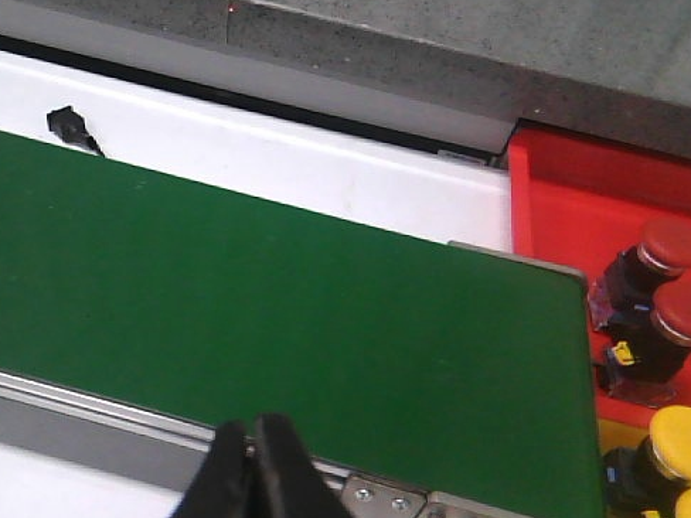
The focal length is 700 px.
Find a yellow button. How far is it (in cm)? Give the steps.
Pixel: (677, 426)
Edge pixels: (676, 405), (676, 473)
Span in the image = 473 - 405 = 68 px
Physical span ~ 3.1 cm
Depth = focal length * physical span / span in the image = 700 * 3.1 / 68 = 31.9 cm
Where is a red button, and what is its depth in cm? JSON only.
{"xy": [673, 241], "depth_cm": 39.8}
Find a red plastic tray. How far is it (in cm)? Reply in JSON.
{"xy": [585, 193], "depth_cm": 53.3}
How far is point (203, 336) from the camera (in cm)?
32.7
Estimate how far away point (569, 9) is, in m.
0.529
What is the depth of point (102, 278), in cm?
34.2
